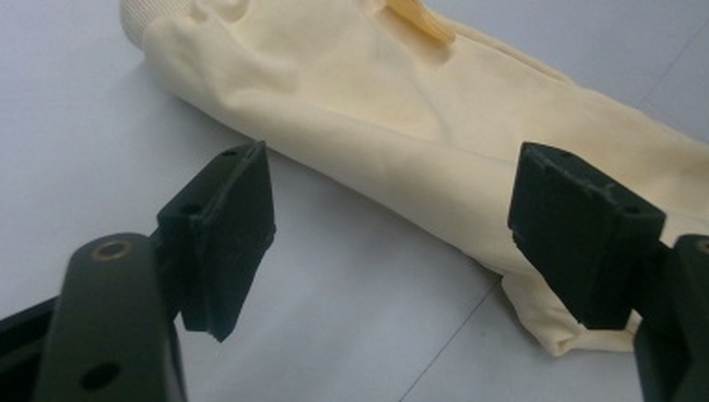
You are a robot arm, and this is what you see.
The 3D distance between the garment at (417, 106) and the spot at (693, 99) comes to 8.6 in.
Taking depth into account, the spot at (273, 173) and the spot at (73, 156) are 3.4 in apart.
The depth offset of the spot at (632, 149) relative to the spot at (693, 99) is -2.3 in.
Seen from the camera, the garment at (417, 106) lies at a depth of 7.8 in.
